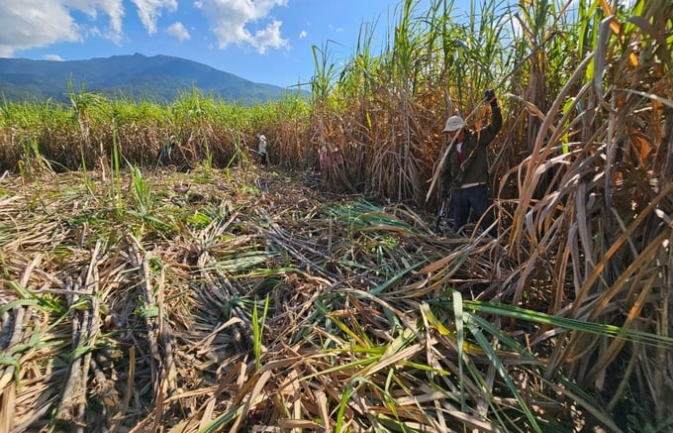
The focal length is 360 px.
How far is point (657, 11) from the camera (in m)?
1.710
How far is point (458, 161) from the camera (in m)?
3.771
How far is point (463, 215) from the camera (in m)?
3.821
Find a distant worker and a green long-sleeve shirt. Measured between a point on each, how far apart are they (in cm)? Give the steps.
Distant worker: pixel (470, 168), depth ~ 362.6 cm
Green long-sleeve shirt: pixel (471, 156), depth ~ 359.3 cm
Difference across the image ~ 12.2 cm
Depth difference = 362.6 - 359.3 = 3.3 cm
Straight-line distance = sqrt(difference across the image**2 + depth difference**2) = sqrt(12.2**2 + 3.3**2) = 12.6 cm
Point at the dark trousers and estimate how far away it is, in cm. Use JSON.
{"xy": [473, 204], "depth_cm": 367.9}
